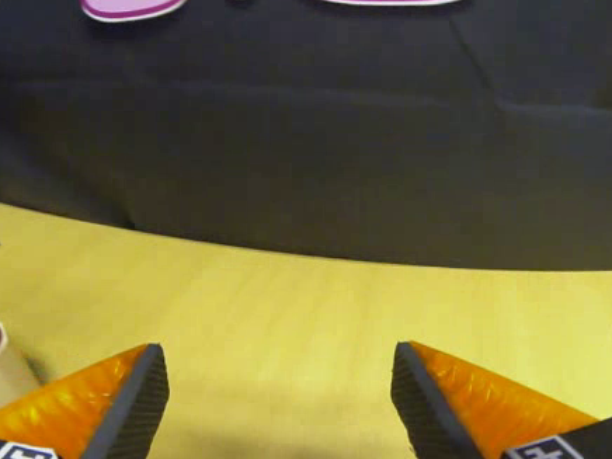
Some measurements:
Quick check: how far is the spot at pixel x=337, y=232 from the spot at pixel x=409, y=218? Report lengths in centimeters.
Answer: 8.5 cm
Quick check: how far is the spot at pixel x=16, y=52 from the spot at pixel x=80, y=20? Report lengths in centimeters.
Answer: 12.2 cm
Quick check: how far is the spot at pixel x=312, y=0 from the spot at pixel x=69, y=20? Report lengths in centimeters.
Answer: 25.8 cm
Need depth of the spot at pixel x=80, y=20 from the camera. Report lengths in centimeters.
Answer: 36.9 cm
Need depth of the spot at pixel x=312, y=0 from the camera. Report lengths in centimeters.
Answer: 32.6 cm
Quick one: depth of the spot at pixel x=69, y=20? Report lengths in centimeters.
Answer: 37.1 cm
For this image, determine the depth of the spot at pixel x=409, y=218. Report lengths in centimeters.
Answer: 47.8 cm
